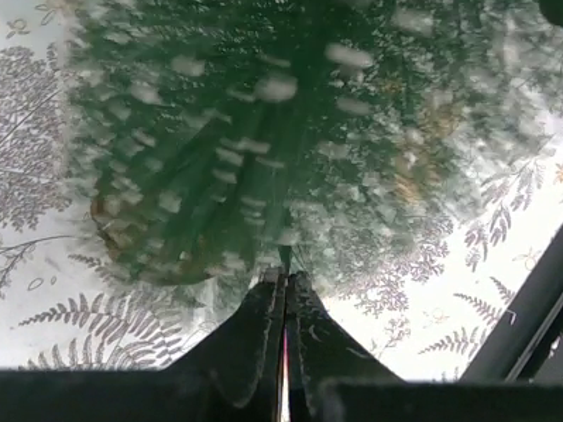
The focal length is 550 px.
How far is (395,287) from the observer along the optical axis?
1.105 feet

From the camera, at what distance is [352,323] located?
3.99 inches

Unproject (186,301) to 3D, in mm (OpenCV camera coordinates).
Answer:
(-53, 51, 310)

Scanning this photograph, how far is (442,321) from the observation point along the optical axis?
344 millimetres

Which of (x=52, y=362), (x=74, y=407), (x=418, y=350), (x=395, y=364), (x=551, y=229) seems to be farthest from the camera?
(x=551, y=229)

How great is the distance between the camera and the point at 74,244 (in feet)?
0.976

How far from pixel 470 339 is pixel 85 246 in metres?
0.240

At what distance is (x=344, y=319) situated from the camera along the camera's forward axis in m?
0.103

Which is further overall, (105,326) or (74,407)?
(105,326)

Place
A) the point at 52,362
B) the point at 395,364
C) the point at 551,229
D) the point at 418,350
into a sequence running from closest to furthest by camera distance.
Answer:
the point at 395,364, the point at 52,362, the point at 418,350, the point at 551,229

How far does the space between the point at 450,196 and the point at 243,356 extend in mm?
279

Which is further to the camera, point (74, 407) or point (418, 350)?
point (418, 350)

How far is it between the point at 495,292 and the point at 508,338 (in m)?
0.033

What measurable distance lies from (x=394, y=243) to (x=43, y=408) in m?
0.315

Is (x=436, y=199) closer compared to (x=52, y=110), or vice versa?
(x=52, y=110)

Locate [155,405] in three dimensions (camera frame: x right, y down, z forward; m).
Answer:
(-0.010, 0.015, 0.042)

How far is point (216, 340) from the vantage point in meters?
0.093

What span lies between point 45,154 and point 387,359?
0.259 m

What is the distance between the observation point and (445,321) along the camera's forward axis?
34.4 centimetres

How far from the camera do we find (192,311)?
0.311m

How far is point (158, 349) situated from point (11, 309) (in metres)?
0.079

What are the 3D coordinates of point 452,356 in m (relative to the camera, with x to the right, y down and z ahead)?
(0.108, 0.092, 0.345)

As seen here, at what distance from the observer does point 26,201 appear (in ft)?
0.960
